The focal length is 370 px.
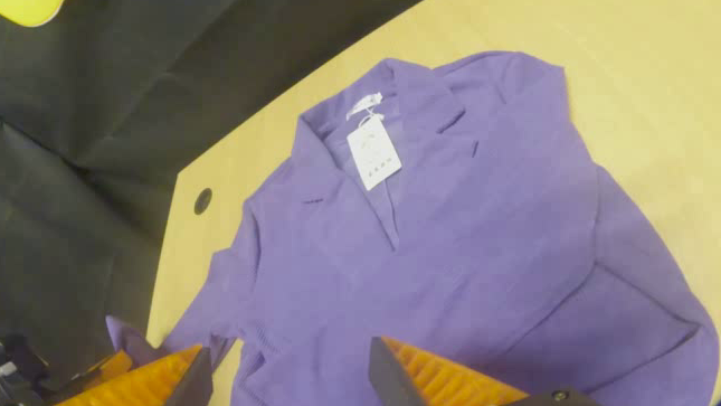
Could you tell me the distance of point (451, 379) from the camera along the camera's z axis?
110mm

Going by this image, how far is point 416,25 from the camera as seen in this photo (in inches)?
18.26

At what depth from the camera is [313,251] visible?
0.373 m

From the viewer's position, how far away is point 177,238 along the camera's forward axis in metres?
0.594

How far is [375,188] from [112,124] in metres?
0.645

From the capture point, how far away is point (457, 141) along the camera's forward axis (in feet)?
1.063

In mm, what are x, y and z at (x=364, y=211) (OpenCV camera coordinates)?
(5, 10, 356)

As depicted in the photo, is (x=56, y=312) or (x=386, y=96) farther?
(x=56, y=312)

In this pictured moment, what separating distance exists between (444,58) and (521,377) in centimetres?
38.2

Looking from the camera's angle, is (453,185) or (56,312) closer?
(453,185)

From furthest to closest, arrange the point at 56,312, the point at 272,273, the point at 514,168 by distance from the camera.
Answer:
the point at 56,312 → the point at 272,273 → the point at 514,168

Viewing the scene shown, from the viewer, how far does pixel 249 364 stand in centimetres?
33.3

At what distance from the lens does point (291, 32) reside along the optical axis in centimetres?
51.0

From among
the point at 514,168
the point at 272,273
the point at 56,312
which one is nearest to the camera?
the point at 514,168

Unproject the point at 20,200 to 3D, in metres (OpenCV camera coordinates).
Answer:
(-0.864, 0.009, 0.622)

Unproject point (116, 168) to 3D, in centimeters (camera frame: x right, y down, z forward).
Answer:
(-62.2, -9.8, 76.9)

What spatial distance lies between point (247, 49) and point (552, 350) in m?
0.605

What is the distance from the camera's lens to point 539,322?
197 mm

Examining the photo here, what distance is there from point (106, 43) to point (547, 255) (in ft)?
2.345

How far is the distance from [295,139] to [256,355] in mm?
304

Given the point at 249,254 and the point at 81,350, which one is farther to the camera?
the point at 81,350

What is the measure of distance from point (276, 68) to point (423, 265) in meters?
0.470

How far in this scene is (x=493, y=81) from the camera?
32.6 cm
